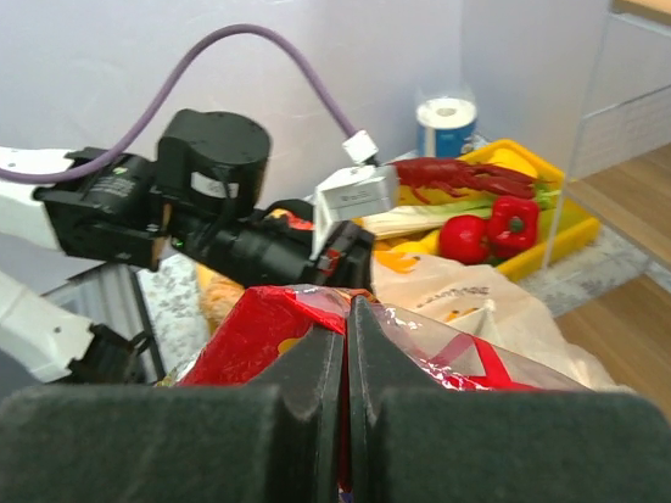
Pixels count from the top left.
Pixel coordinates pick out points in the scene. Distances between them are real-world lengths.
the point at (175, 11) to the point at (381, 27) straight line - 34.5 centimetres.
the point at (381, 27) distance from viewpoint - 82.2 centimetres.
which nearer the point at (400, 127) or the point at (529, 357) - The point at (529, 357).
the point at (586, 175) depth - 45.3 centimetres.
